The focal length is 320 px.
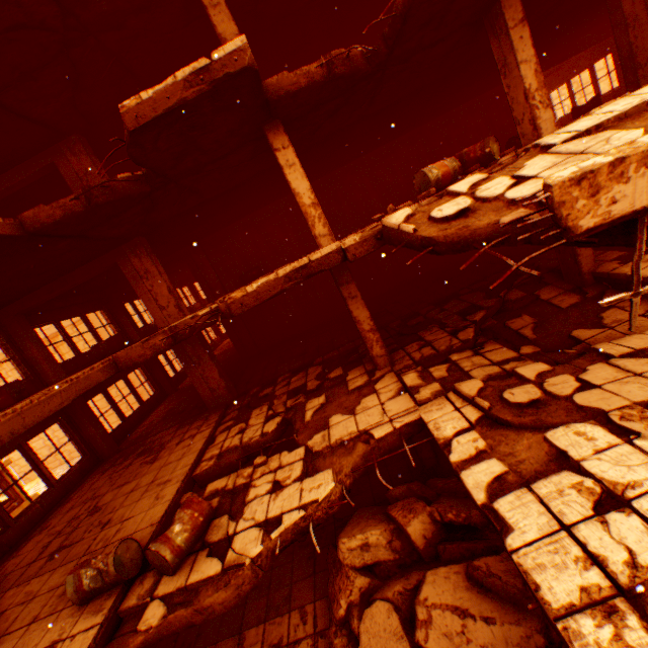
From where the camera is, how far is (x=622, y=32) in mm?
8750

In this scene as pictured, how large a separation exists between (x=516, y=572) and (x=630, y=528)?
7.17 ft

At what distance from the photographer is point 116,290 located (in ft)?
48.0

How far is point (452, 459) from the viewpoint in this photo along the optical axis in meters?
4.25

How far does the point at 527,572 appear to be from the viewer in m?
2.76

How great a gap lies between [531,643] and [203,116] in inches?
330

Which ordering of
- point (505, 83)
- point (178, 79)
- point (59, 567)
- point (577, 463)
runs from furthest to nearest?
point (505, 83) > point (59, 567) > point (178, 79) > point (577, 463)

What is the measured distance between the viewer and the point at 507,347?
6754 millimetres

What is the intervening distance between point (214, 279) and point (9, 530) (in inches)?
398

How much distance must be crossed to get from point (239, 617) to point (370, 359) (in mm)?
6266

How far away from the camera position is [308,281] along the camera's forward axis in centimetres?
1482

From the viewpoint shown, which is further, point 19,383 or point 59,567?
point 19,383

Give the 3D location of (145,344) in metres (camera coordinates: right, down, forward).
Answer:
(-3.64, 0.42, 6.60)

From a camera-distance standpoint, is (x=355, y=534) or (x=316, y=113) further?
(x=316, y=113)

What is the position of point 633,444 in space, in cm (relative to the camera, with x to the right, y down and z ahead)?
(321, 125, 336)

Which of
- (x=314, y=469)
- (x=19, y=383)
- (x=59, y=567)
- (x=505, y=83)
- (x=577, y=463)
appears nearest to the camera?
(x=577, y=463)

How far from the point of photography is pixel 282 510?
15.8ft

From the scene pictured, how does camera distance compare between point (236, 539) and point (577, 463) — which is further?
point (236, 539)

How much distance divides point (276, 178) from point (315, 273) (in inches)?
265

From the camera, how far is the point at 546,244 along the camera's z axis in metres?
3.22

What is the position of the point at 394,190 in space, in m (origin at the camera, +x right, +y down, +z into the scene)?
(3.06, -5.79, 14.08)

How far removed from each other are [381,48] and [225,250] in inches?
399

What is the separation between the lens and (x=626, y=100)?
4402 millimetres
